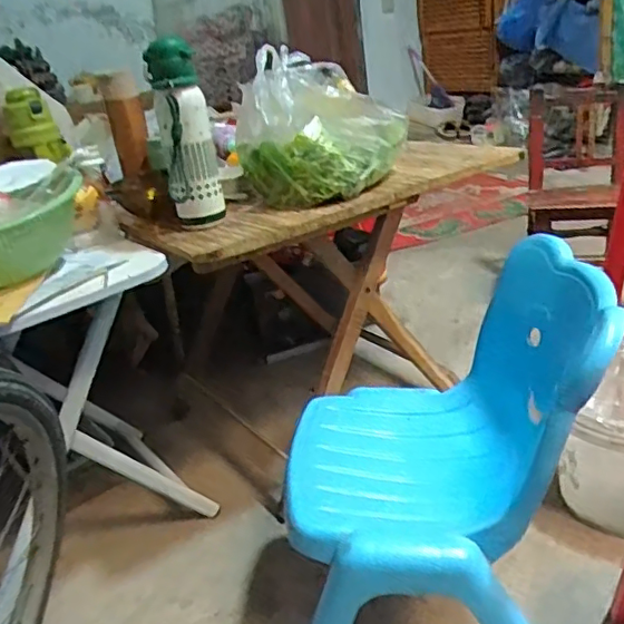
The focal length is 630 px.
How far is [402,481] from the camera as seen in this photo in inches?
30.81

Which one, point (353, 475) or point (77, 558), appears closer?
point (353, 475)

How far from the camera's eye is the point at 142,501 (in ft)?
3.959

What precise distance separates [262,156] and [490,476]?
520 millimetres

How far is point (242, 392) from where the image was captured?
137.4 centimetres

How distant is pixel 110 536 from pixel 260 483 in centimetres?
29.4

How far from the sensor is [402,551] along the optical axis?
67.0cm

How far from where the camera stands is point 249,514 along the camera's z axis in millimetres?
1108

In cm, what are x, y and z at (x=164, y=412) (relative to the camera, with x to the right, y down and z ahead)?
(-32.1, 21.9, 137.3)

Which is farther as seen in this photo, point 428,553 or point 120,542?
point 120,542

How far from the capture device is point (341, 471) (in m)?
0.798

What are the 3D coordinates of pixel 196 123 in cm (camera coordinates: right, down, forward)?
(-15.4, -25.3, 84.5)

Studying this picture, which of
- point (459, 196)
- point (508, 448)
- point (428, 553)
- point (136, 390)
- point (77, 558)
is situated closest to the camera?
point (428, 553)

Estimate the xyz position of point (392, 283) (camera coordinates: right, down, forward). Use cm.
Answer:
(24.8, -8.7, 193.7)

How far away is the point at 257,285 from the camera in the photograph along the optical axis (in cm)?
157.0

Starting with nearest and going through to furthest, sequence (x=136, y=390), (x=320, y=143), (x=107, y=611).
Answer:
(x=320, y=143) → (x=107, y=611) → (x=136, y=390)

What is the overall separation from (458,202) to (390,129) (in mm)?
1618

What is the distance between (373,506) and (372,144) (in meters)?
0.547

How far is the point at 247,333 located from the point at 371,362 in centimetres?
32.9

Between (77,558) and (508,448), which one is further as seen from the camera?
(77,558)

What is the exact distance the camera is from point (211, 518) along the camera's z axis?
1.141 metres

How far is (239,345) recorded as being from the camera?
61.44 inches

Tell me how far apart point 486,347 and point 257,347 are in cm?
87.0
